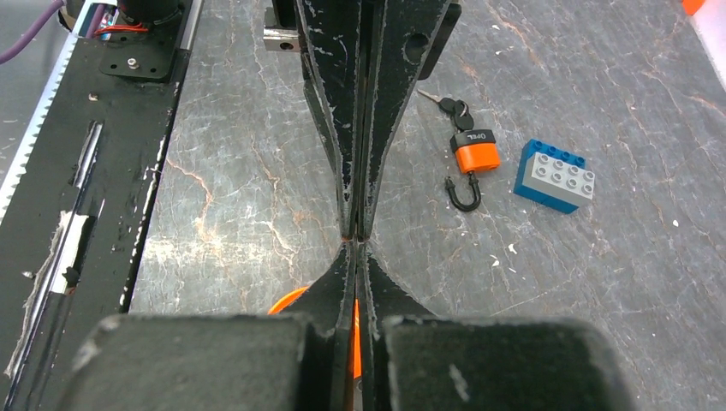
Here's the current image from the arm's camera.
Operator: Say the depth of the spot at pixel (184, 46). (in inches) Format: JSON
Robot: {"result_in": 16.7}
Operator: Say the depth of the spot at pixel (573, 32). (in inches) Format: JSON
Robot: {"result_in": 20.3}
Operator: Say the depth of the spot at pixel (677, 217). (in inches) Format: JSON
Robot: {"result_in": 16.2}
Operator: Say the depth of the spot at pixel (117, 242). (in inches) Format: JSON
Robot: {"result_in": 12.9}
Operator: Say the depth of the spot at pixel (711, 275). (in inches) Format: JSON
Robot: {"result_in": 15.3}
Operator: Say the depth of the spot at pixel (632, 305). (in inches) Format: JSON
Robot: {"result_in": 14.3}
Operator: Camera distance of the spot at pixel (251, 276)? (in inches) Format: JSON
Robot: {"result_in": 13.0}
